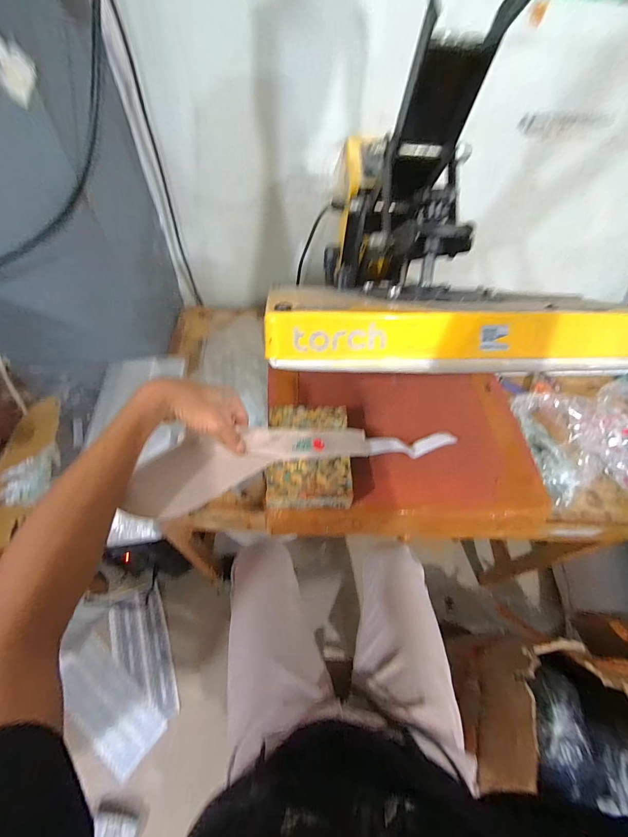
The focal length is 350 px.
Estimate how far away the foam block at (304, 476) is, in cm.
46.3
